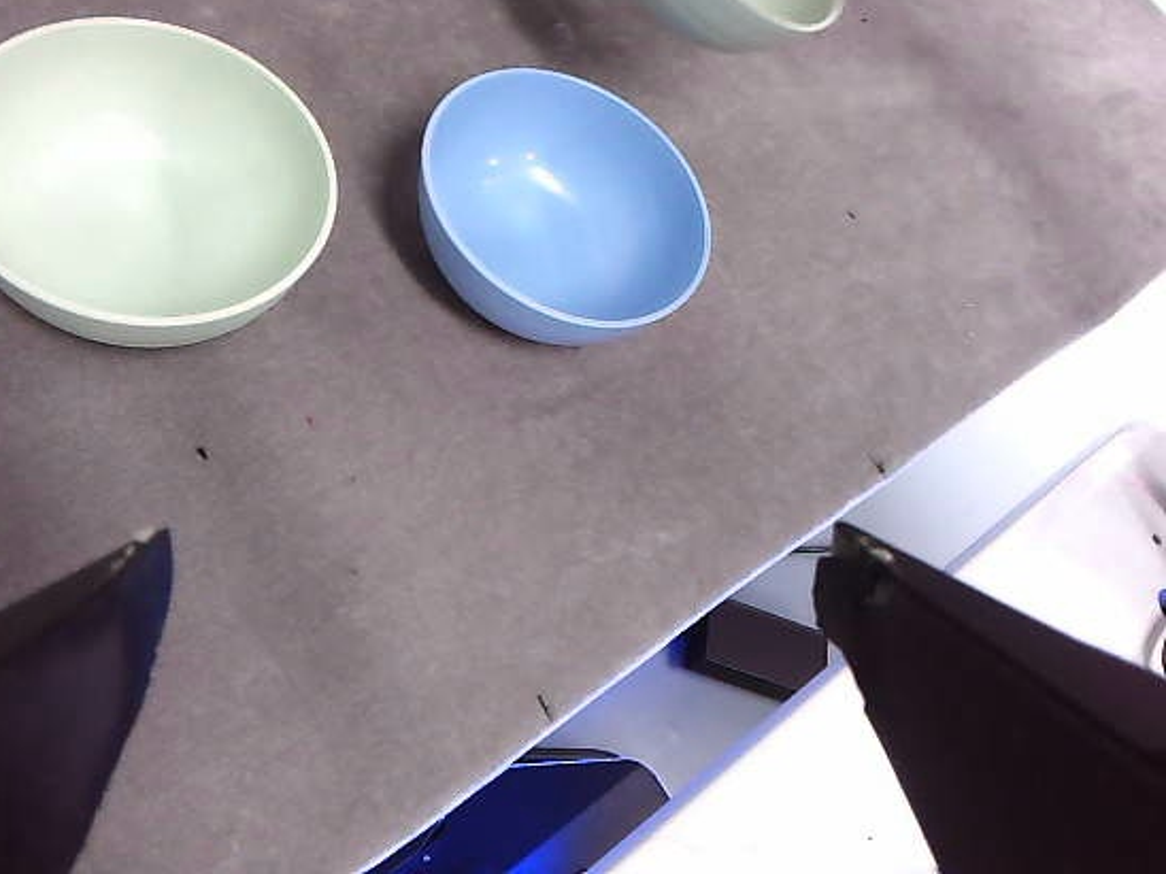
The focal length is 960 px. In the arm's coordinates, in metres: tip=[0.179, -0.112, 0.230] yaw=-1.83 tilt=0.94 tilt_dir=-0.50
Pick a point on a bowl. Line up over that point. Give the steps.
Bowl: at (132, 177)
Where the gripper would land: (279, 791)
Offset right in the image ≈ -0.088 m
Offset up in the image ≈ 0.230 m
Image right, in the arm's axes = (cos(yaw), sin(yaw)) = (cos(-1.83), sin(-1.83)) = (-0.256, -0.967)
Image up, in the arm's axes = (-sin(yaw), cos(yaw)) = (0.967, -0.256)
Move = offset right × image right + offset up × image up = -0.088 × (-0.256, -0.967) + 0.230 × (0.967, -0.256) = (0.245, 0.026) m
New position = tip + move = (0.179, -0.112) + (0.245, 0.026) = (0.424, -0.086) m
Length of the move = √(0.245² + 0.026²) = 0.246 m
Lined up to begin with (within 0.02 m)? 0.246 ≥ 0.02, so no
